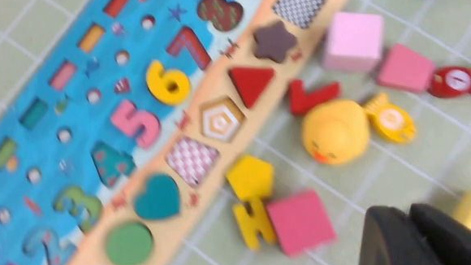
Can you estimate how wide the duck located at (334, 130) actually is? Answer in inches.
1.9 in
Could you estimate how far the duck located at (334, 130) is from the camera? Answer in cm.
35.2 cm
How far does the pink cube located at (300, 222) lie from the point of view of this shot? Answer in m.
0.337 m
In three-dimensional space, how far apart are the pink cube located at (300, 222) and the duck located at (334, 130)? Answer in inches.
2.7 in
